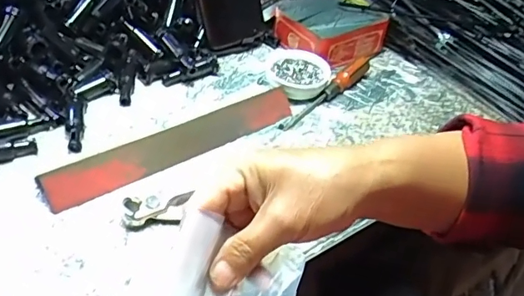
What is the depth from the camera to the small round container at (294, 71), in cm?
57.1
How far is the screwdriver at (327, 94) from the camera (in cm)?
56.5
